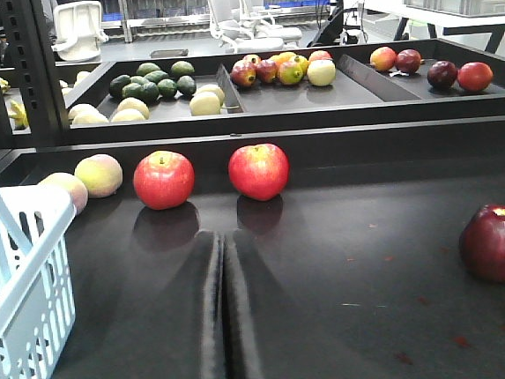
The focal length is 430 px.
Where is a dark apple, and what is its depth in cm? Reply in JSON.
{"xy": [486, 242], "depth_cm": 47.3}
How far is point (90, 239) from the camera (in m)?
0.65
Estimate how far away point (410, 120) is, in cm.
89.2
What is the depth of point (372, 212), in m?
0.65
